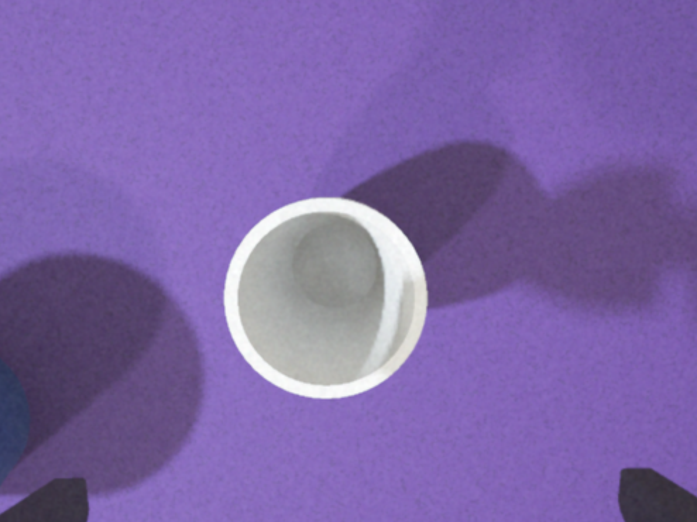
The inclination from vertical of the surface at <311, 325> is 12°.
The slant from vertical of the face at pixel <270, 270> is 10°.
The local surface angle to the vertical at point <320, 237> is 90°.
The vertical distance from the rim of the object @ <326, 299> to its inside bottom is 5.8 centimeters.
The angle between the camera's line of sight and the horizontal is 83°.
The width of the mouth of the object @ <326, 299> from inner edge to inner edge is 4.1 centimeters.
